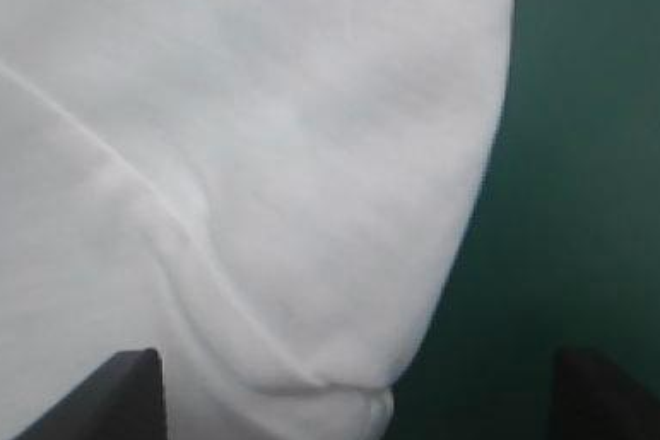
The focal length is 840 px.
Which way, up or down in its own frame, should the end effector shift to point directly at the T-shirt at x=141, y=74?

up

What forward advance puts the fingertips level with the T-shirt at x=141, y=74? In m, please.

0.042

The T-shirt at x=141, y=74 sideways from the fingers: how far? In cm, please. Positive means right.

-3.6

